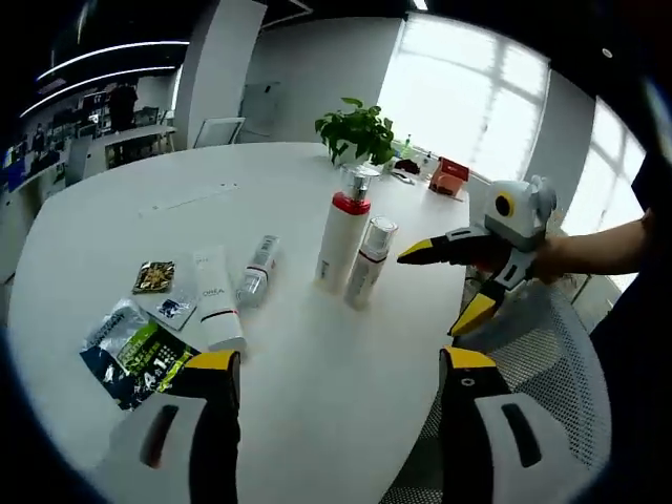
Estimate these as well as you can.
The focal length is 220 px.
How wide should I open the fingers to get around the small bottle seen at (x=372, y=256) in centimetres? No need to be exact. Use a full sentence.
A gripper closing on the small bottle seen at (x=372, y=256) needs an opening of about 3 cm.

